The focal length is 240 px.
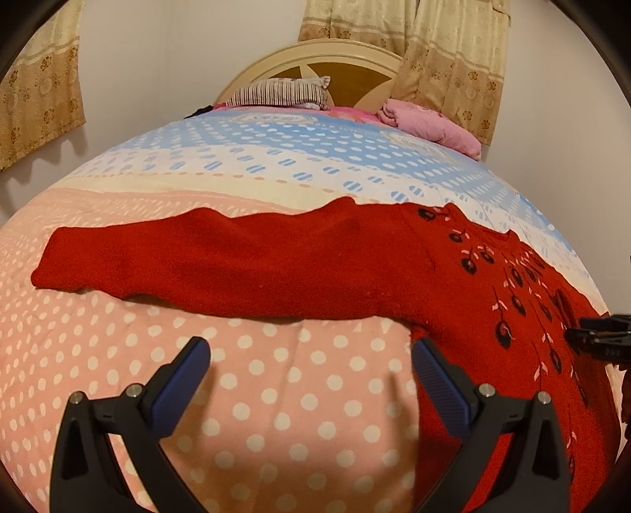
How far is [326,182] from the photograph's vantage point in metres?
0.33

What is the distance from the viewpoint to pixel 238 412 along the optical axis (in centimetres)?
10.7

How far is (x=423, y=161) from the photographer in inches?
22.18

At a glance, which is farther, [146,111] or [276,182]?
[146,111]

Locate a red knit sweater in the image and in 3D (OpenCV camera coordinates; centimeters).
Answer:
[300,268], at (-0.6, 0.0, 18.0)

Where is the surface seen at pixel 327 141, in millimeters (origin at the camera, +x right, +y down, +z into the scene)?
(50, -321, 548)

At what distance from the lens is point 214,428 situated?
0.318ft

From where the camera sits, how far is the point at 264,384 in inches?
4.81

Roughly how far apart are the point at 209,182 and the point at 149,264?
0.17 m

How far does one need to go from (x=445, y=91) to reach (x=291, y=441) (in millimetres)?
1859

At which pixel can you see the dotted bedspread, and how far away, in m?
(276,403), 0.114 m

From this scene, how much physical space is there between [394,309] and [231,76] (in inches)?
76.06

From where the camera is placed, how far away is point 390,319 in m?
0.16

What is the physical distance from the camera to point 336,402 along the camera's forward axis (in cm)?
11.8

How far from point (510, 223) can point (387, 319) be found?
433 millimetres

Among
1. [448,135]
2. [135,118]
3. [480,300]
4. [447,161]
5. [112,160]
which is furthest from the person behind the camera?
[135,118]

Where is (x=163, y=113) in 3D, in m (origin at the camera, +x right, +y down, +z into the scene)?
(-1.196, -1.283, 1.425)

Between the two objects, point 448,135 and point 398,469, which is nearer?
point 398,469

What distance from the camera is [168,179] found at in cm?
30.3

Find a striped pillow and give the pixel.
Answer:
(284, 93)

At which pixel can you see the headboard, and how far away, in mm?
[335, 65], 1162 mm
